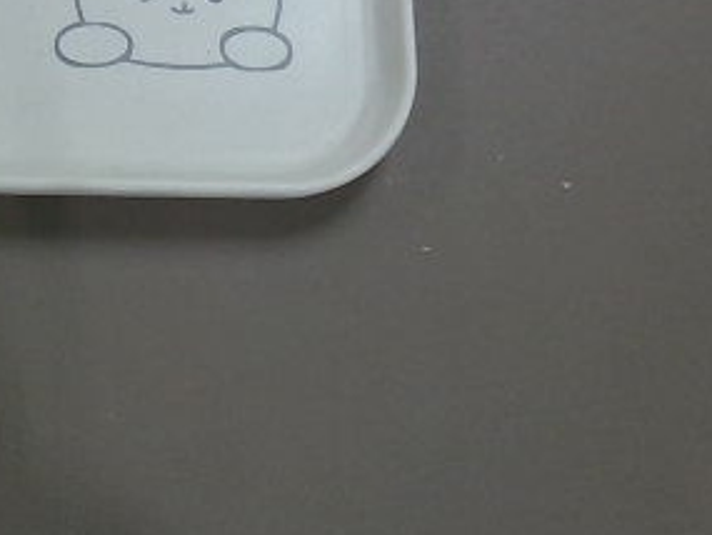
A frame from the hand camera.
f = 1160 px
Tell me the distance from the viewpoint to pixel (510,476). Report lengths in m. Close to 0.289 meters.
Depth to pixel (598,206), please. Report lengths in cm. It's 31.1 centimeters away.
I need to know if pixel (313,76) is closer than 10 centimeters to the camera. No
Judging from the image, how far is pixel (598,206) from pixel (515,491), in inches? Straight line: 3.0 inches.
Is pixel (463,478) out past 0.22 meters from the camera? Yes
